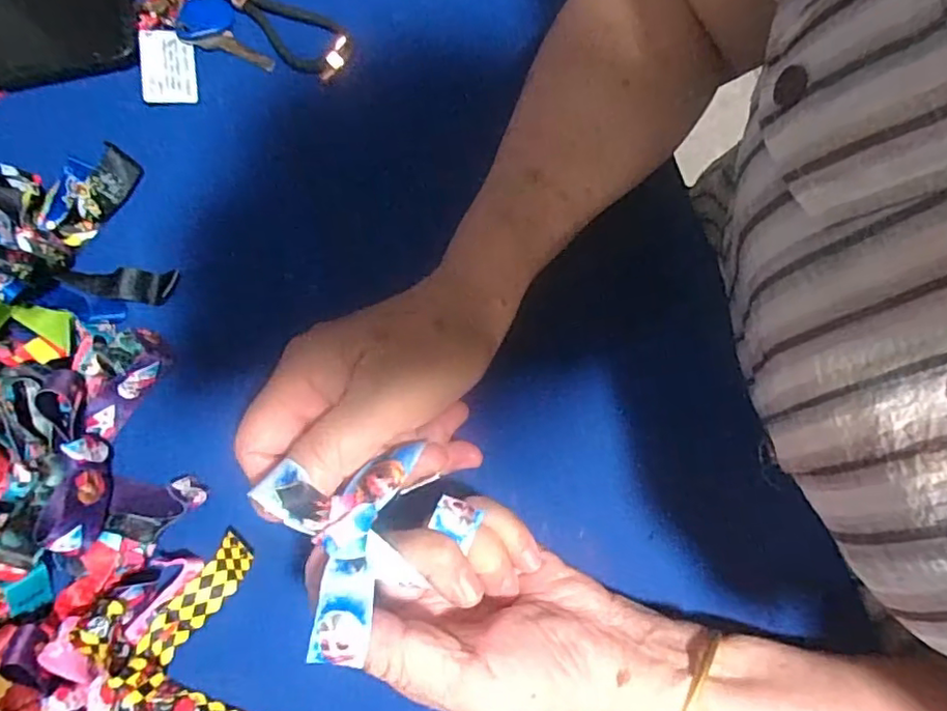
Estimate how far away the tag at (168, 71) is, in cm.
37.5
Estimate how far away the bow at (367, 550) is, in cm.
24.4
